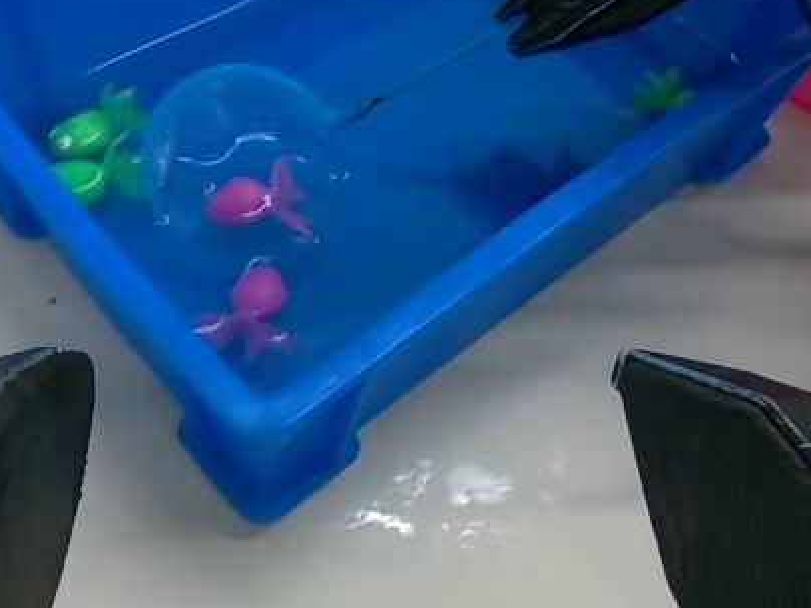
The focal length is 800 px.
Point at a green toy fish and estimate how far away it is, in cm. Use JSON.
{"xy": [87, 133], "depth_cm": 28.9}
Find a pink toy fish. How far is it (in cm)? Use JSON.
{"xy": [243, 197], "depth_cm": 27.8}
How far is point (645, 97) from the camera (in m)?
0.327
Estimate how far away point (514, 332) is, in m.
0.295
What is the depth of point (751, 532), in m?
0.072
